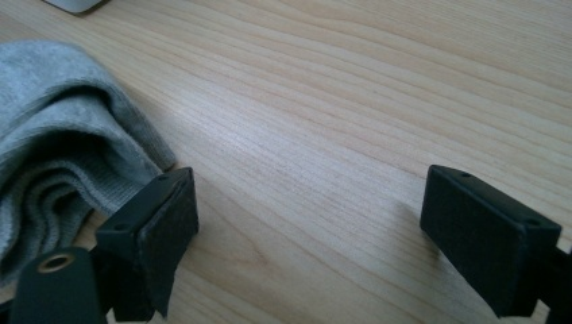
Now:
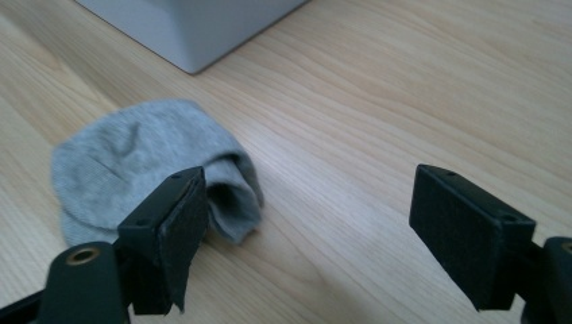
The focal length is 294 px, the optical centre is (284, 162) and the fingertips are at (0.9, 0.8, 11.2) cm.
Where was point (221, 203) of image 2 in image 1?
[104, 166]
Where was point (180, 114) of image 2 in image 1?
[37, 53]
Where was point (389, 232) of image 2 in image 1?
[348, 181]
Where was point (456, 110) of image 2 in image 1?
[422, 23]
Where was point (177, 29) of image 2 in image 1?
out of view
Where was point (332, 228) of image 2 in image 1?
[271, 185]
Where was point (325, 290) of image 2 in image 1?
[266, 270]
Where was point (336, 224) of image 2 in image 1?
[277, 179]
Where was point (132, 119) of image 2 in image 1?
out of view
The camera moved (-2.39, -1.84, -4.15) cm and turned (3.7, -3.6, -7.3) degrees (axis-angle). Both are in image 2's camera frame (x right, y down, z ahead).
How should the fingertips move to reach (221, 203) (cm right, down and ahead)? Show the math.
In image 1: (104, 166)
Lens distortion: small
Corrected for the turn = (104, 166) rotated by (-3.7, 3.6, 7.3) degrees = (128, 164)
Parallax in x = 128 - 221 = -93 px
Pixels from centre = 128 - 284 = -156 px
Depth = (focal length * move right - pixels from centre * move ahead) / parallax = (294 * (-2.39) - (-156) * (-4.15)) / (-93) = (-702.66 - 647.4) / (-93) = -1350.06 / (-93) = 14.5 cm
Right of the camera = (x - centre x) * depth / focal length = (221 - 284) * 14.5 / 294 = -3.1 cm
Down from the camera = (y - centre y) * depth / focal length = (203 - 162) * 14.5 / 294 = 2.0 cm
Offset = (right, down, depth) - fingertips = (-3.1, 2.0, 14.5) - (0.9, 0.8, 11.2) = (-4.0, 1.2, 3.3) cm
Would closing now pinch that exact spot? no
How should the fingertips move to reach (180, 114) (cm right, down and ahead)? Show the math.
In image 1: (37, 53)
Lens distortion: small
Corrected for the turn = (37, 53) rotated by (-3.7, 3.6, 7.3) degrees = (85, 52)
Parallax in x = 85 - 180 = -95 px
Pixels from centre = 85 - 284 = -199 px
Depth = (focal length * move right - pixels from centre * move ahead) / parallax = (294 * (-2.39) - (-199) * (-4.15)) / (-95) = (-702.66 - 825.85) / (-95) = -1528.51 / (-95) = 16.1 cm
Right of the camera = (x - centre x) * depth / focal length = (180 - 284) * 16.1 / 294 = -5.7 cm
Down from the camera = (y - centre y) * depth / focal length = (114 - 162) * 16.1 / 294 = -2.6 cm
Offset = (right, down, depth) - fingertips = (-5.7, -2.6, 16.1) - (0.9, 0.8, 11.2) = (-6.6, -3.4, 4.9) cm
Would closing now pinch that exact spot? no
